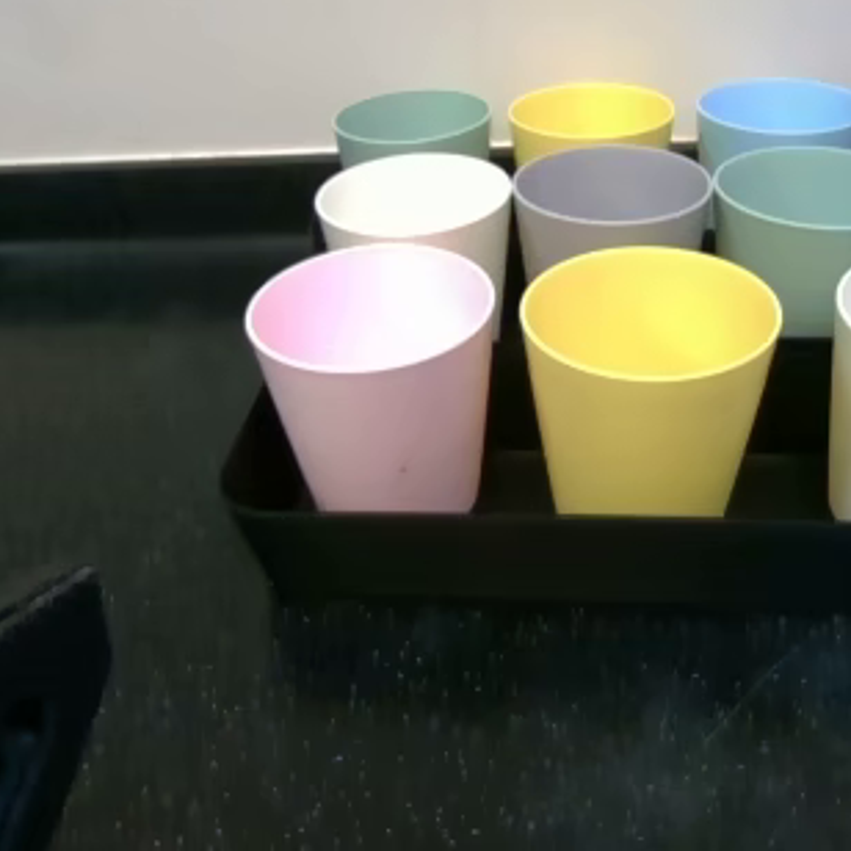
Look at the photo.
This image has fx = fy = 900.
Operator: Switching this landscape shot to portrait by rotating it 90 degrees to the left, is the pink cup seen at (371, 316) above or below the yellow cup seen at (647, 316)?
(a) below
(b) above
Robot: a
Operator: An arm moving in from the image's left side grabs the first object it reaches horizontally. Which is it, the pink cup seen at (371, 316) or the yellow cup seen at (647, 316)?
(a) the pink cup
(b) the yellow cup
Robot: a
